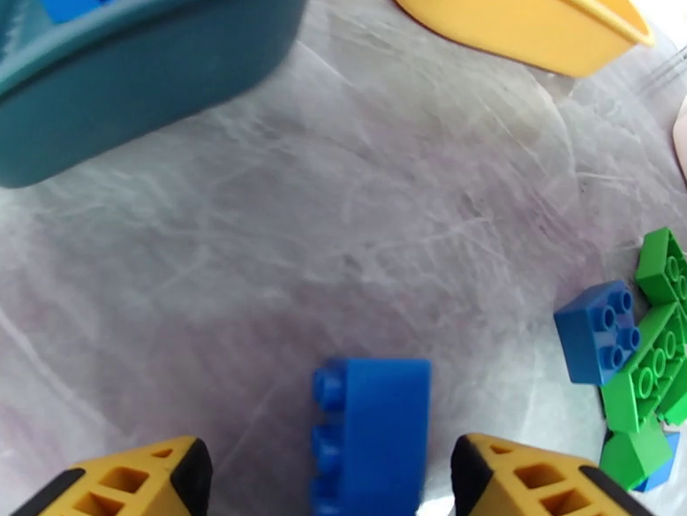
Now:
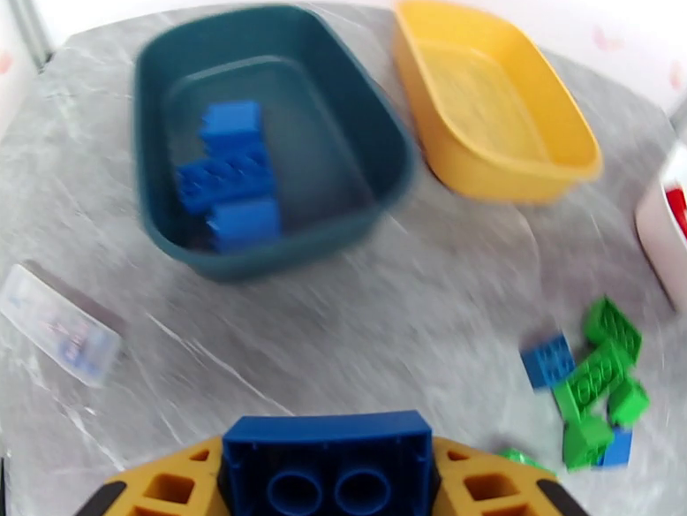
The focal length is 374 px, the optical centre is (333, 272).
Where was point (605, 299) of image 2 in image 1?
[668, 236]
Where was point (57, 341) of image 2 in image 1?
out of view
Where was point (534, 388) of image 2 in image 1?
[573, 374]
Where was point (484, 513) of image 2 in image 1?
on the gripper
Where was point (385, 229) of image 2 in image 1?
[303, 73]
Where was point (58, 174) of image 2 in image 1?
out of view
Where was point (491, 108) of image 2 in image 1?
out of view
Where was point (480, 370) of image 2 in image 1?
[486, 345]
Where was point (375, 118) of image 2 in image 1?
out of view
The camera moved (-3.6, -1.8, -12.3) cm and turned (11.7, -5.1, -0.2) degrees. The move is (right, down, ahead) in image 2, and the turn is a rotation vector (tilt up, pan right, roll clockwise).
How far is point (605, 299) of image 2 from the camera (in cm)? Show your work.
Match in image 1: (668, 236)
Lens distortion: too large to triangulate
Depth ≈ 23.6 cm
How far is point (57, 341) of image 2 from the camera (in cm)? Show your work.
Match in image 1: out of view, so can't triangulate
Depth ≈ 19.2 cm
